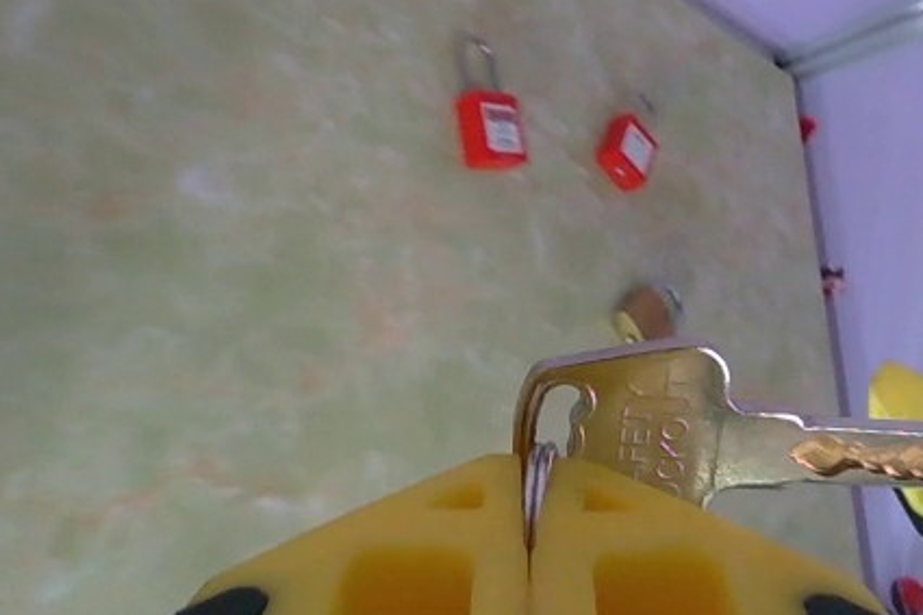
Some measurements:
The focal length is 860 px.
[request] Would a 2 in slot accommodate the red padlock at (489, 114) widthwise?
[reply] Yes.
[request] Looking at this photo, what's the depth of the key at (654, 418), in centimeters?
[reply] 9.9 cm.
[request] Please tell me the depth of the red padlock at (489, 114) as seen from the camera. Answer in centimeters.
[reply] 52.8 cm.
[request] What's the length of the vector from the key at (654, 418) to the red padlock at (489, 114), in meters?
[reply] 0.436 m.
